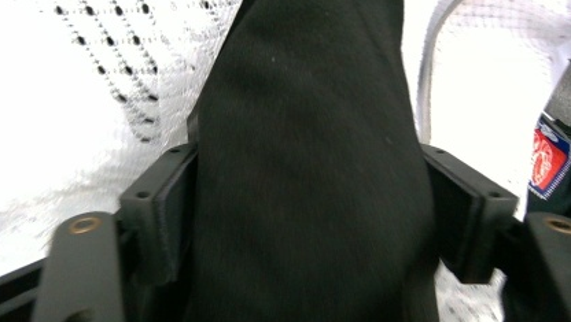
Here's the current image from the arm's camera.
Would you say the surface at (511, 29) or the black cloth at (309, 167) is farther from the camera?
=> It's the surface at (511, 29).
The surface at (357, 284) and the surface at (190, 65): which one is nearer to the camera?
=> I'd say the surface at (357, 284).
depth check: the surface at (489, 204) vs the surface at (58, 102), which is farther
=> The surface at (58, 102).
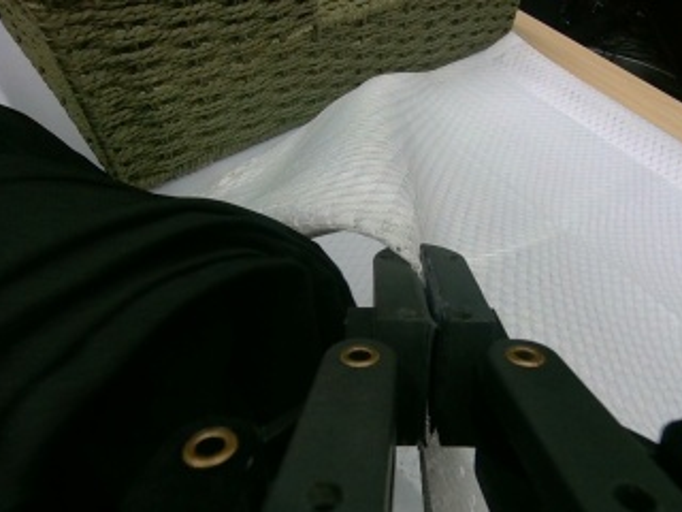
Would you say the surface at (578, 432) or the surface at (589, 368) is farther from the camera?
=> It's the surface at (589, 368).
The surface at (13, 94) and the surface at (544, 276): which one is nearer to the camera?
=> I'd say the surface at (544, 276).
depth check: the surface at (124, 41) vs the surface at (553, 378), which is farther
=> The surface at (124, 41).
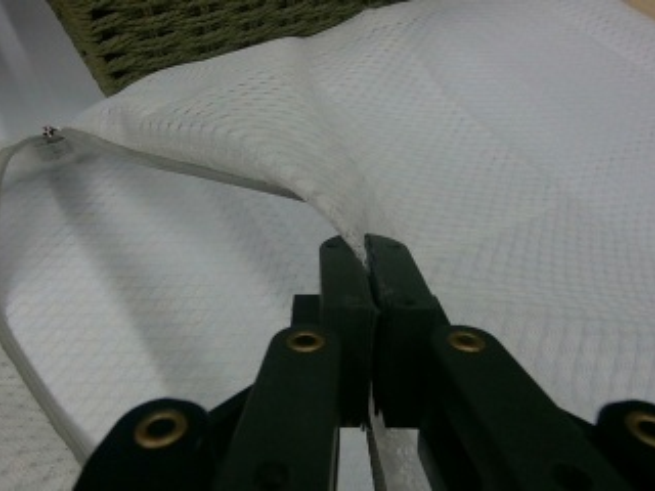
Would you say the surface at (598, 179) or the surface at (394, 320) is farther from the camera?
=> It's the surface at (598, 179).
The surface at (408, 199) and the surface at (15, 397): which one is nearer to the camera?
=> I'd say the surface at (15, 397).
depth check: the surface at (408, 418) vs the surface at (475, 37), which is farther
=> The surface at (475, 37).
